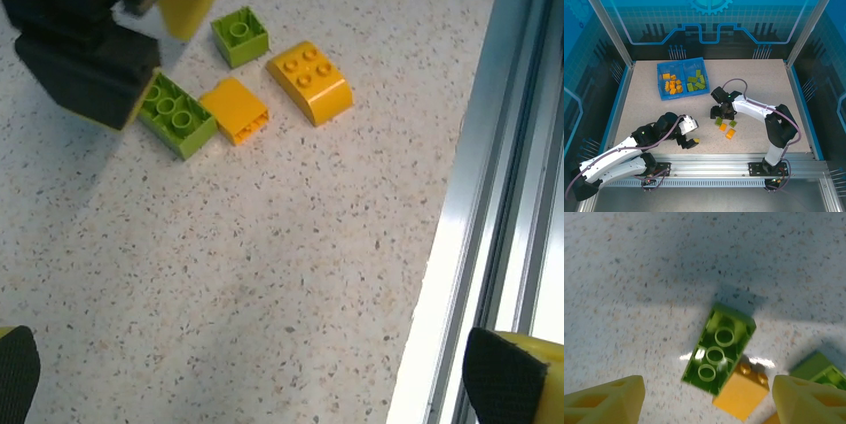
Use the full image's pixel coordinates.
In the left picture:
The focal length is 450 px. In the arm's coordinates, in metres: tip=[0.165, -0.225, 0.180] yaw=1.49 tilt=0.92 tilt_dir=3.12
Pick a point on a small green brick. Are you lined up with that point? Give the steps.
Small green brick: pixel (240, 35)
Spot straight below the gripper: (275, 385)
Error right in the image ≈ -0.021 m
Error up in the image ≈ 0.238 m
Image right, in the arm's axes = (cos(yaw), sin(yaw)) = (cos(1.49), sin(1.49)) = (0.081, 0.997)
Image up, in the arm's axes = (-sin(yaw), cos(yaw)) = (-0.997, 0.081)
Move = error right × image right + error up × image up = -0.021 × (0.081, 0.997) + 0.238 × (-0.997, 0.081) = (-0.239, -0.002) m
Target = tip + move = (0.165, -0.225) + (-0.239, -0.002) = (-0.074, -0.227) m
Distance to move = √((-0.239)² + (-0.002)²) = 0.239 m
Lined up (within 0.02 m)? 0.239 ≥ 0.02, so no
